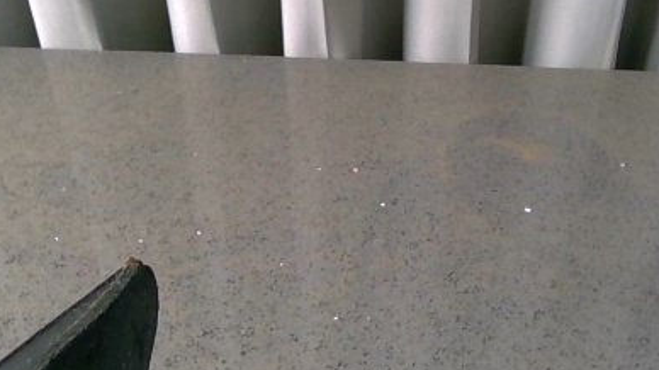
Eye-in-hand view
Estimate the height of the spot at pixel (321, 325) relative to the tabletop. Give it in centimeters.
0.0
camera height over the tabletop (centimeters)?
30.6
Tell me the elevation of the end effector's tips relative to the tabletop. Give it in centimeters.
23.5
